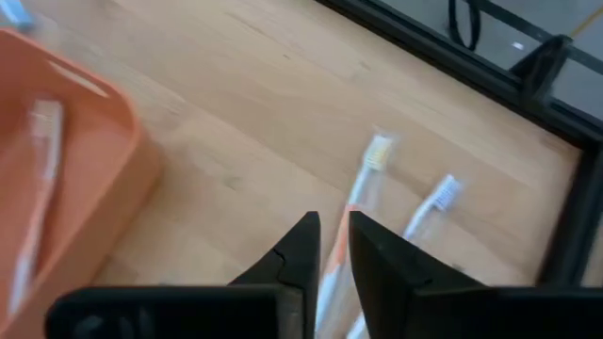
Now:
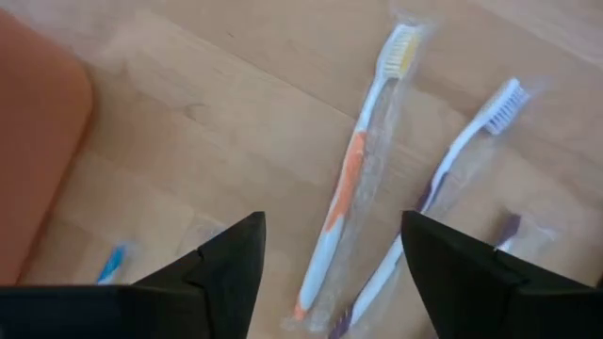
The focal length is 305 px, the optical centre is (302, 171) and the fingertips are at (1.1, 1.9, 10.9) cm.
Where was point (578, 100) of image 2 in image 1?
[491, 191]
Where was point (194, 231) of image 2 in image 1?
[224, 272]
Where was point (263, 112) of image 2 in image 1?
[283, 186]
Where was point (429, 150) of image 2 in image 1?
[397, 219]
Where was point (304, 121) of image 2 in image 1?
[312, 194]
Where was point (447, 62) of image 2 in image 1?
[407, 161]
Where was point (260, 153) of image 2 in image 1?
[280, 215]
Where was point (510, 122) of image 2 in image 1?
[450, 202]
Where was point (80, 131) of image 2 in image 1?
[148, 191]
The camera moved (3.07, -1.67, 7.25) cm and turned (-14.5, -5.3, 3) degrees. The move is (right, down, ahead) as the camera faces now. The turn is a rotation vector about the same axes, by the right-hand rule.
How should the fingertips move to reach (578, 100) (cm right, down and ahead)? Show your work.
Same point in image 1: (491, 191)
Lens distortion: small
Without the rotation = (491, 191) rotated by (14.5, 5.3, -3) degrees = (536, 100)
Parallax in x = 536 - 578 = -42 px
Pixels from centre = 536 - 302 = 234 px
Depth = (focal length * move right - pixels from centre * move ahead) / parallax = (305 * 3.07 - 234 * 7.25) / (-42) = (936.35 - 1696.5) / (-42) = -760.15 / (-42) = 18.1 cm
Right of the camera ~ 16.6 cm
Down from the camera ~ -4.3 cm
Offset = (right, down, depth) - fingertips = (16.6, -4.3, 18.1) - (1.1, 1.9, 10.9) = (15.5, -6.2, 7.2) cm
If I closed now, would that point be between the fingertips? no
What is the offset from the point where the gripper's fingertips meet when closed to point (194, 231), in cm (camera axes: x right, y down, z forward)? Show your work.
Same point in image 1: (224, 272)
Lens distortion: small
Without the rotation = (224, 272) rotated by (14.5, 5.3, -3) degrees = (260, 193)
Parallax in x = 260 - 194 = 66 px
Pixels from centre = 260 - 302 = -42 px
Depth = (focal length * move right - pixels from centre * move ahead) / parallax = (305 * 3.07 - (-42) * 7.25) / 66 = (936.35 - (-304.5)) / 66 = 1240.85 / 66 = 18.8 cm
Right of the camera = (x - centre x) * depth / focal length = (194 - 302) * 18.8 / 305 = -6.7 cm
Down from the camera = (y - centre y) * depth / focal length = (231 - 171) * 18.8 / 305 = 3.7 cm
Offset = (right, down, depth) - fingertips = (-6.7, 3.7, 18.8) - (1.1, 1.9, 10.9) = (-7.8, 1.8, 7.9) cm
If I closed now, would that point be between the fingertips? no
